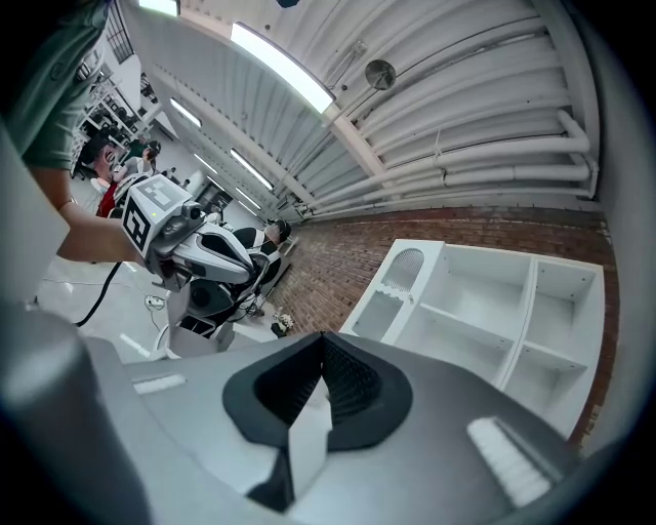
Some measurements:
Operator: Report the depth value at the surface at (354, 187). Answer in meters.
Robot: about 1.715 m
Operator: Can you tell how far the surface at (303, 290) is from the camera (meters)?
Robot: about 2.065 m
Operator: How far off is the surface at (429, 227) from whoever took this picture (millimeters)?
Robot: about 1182 mm
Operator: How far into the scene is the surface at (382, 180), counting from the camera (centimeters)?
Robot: about 137.3 cm
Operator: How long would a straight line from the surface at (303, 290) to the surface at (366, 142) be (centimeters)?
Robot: about 197.3 cm
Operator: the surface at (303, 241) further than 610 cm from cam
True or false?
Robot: false
